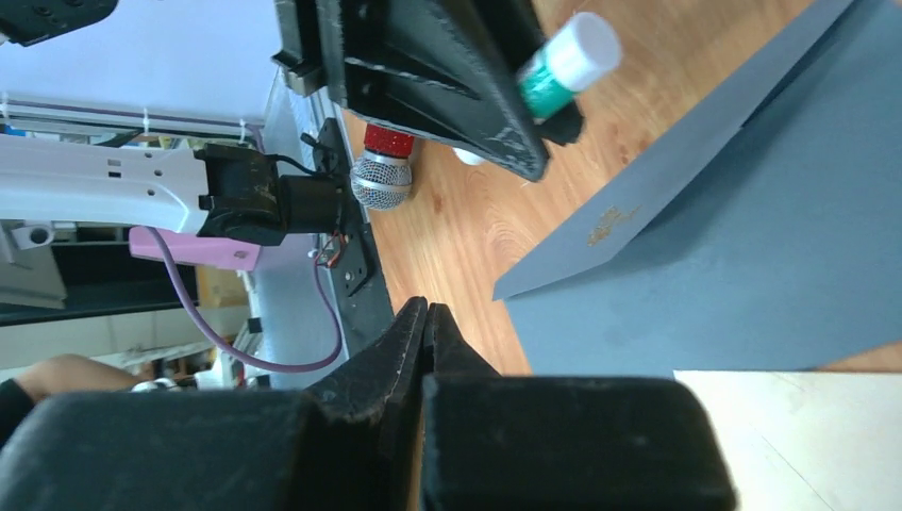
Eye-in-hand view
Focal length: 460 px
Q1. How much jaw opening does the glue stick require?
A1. 1.8 cm.

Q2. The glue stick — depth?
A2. 13.0 cm.

